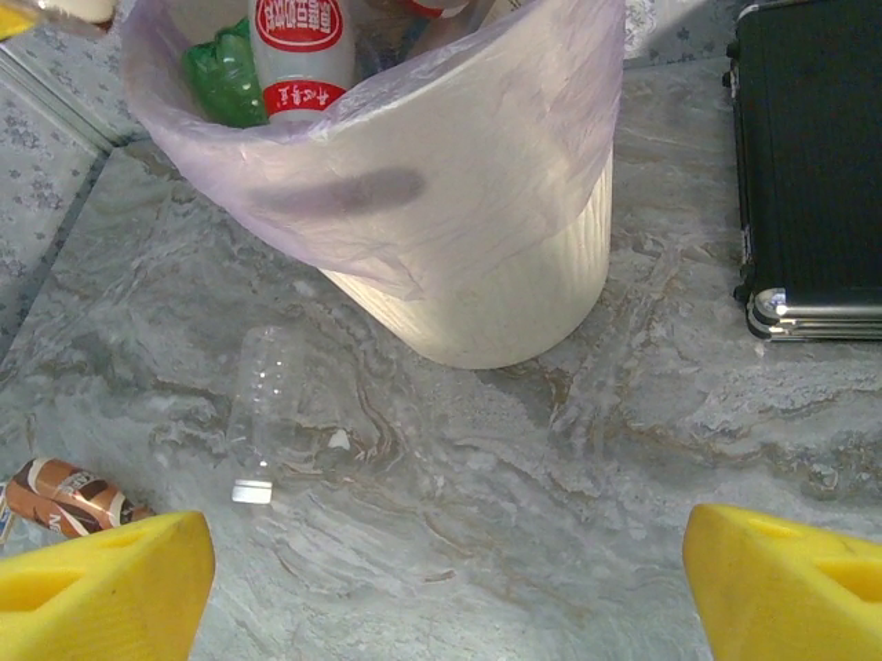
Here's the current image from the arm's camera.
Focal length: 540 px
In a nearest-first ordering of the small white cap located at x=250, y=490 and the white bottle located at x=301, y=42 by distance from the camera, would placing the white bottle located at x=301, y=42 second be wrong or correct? wrong
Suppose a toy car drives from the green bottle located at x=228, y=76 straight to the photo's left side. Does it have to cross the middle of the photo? no
